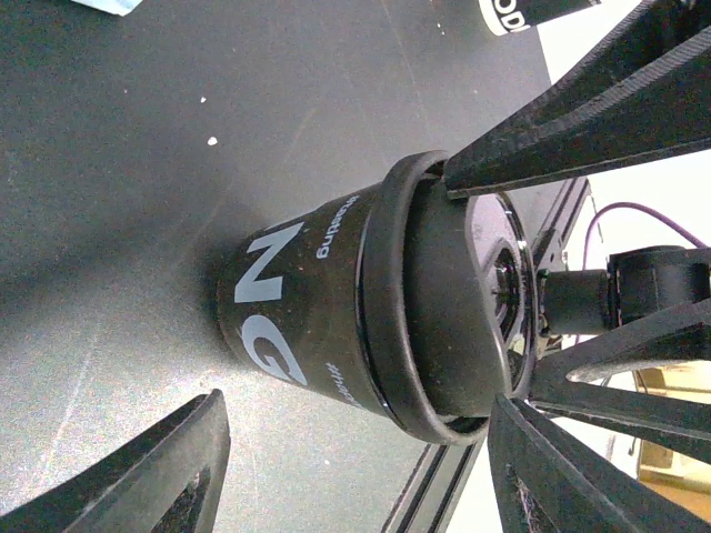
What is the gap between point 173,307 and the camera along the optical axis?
167 millimetres

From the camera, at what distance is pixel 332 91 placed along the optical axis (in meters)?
0.243

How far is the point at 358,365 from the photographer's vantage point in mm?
111

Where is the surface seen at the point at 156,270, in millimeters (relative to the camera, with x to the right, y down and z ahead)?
(-75, 0, 163)

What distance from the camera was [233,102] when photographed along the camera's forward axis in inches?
7.60

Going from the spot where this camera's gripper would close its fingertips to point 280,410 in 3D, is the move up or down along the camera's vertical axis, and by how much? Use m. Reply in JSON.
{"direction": "down", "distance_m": 0.032}

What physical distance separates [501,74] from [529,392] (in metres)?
0.380

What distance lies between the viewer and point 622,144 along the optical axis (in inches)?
3.26

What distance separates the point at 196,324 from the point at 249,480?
0.072 m

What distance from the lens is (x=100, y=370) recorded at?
146mm

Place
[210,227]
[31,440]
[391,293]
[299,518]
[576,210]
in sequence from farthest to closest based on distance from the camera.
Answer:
[576,210] > [299,518] > [210,227] > [31,440] > [391,293]

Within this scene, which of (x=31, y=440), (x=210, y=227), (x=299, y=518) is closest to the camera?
(x=31, y=440)

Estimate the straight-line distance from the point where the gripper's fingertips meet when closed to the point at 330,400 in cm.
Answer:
13.4

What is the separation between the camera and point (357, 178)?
253mm

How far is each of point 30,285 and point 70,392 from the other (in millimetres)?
36

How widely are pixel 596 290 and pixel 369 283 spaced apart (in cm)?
34.7

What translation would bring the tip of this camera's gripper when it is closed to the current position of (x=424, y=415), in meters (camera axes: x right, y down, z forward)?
(0.016, 0.003, 0.011)

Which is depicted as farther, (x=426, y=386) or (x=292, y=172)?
(x=292, y=172)

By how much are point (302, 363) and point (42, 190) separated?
10.0 cm

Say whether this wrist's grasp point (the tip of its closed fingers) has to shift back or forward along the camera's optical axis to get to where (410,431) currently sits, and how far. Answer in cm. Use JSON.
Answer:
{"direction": "forward", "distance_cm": 1.9}

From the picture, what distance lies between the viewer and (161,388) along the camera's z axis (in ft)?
0.529

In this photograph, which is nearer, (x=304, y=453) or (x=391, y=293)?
(x=391, y=293)

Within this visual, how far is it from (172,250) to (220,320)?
0.033 metres

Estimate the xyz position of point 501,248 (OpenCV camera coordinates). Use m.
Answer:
(0.044, -0.007, 0.133)

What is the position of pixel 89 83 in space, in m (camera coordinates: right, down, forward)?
(-0.093, -0.065, 0.150)

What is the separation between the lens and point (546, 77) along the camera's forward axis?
535 mm
